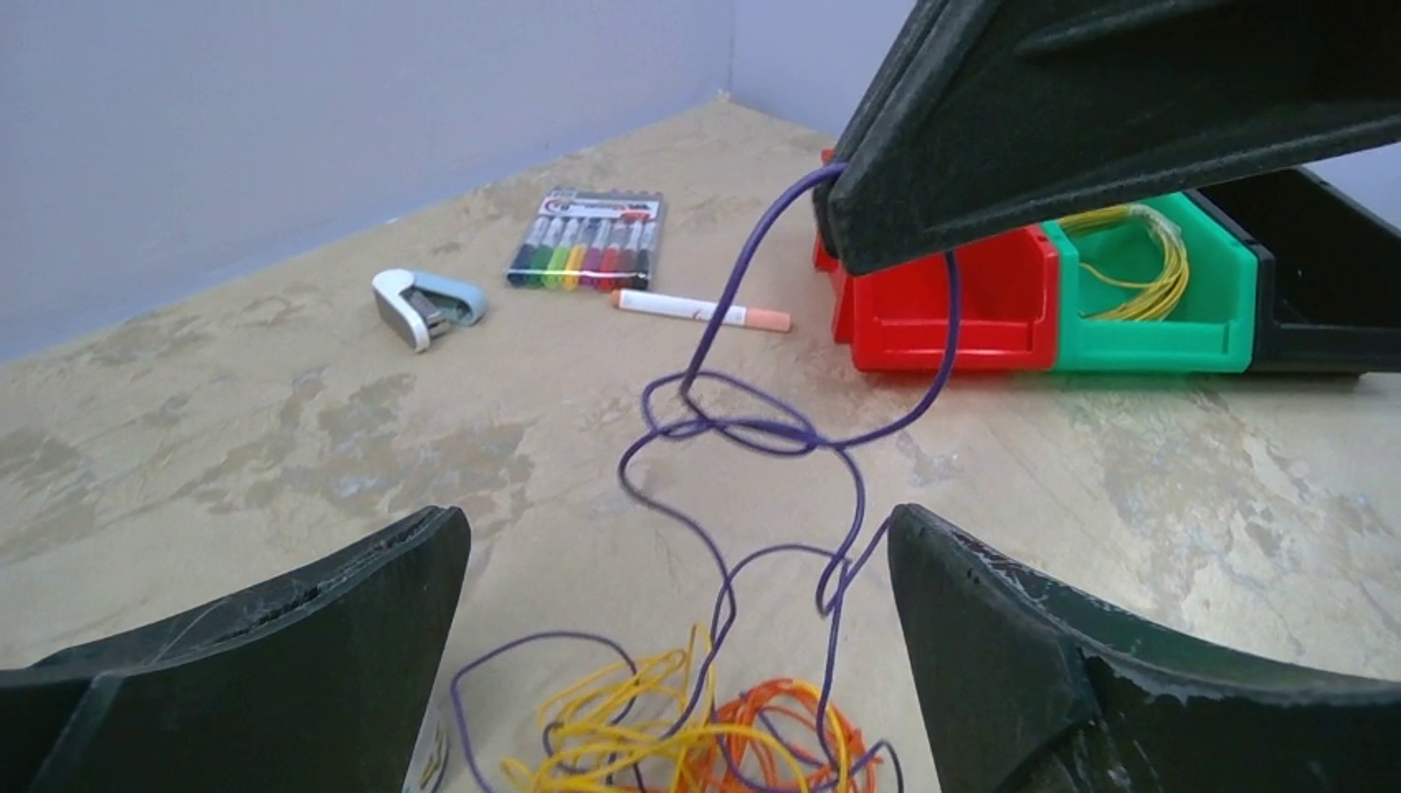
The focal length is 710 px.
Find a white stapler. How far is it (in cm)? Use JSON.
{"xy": [425, 301], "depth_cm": 45.0}
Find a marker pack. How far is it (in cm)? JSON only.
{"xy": [590, 243], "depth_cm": 52.8}
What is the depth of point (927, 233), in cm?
10.6
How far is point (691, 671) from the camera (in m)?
0.297
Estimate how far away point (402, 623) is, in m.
0.116
